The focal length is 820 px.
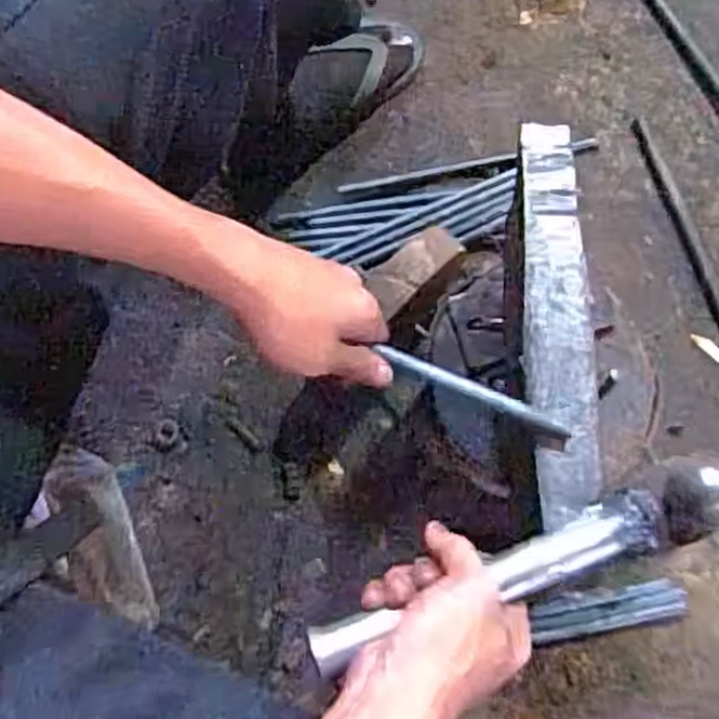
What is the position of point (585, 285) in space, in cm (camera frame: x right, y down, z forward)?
(15.1, -5.2, 54.6)

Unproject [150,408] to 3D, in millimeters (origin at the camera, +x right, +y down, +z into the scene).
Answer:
(-220, 45, 879)

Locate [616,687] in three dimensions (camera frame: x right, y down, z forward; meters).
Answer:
(0.248, 0.306, 0.858)

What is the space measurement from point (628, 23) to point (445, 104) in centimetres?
24.7

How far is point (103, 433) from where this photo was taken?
86.7 centimetres

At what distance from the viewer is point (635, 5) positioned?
3.074ft

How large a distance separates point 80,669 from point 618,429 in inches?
17.61

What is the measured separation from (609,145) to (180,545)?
644 millimetres

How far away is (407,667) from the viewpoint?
0.428 m

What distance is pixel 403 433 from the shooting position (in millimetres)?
882

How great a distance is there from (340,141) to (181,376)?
0.311 metres

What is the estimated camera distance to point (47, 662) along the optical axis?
45.0cm

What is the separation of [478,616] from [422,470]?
0.435 metres

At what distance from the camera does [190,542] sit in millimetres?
869

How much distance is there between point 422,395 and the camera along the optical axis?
87.1 cm

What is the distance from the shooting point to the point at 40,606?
0.469m

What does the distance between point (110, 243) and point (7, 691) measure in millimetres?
227

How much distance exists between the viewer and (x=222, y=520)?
87.6 cm
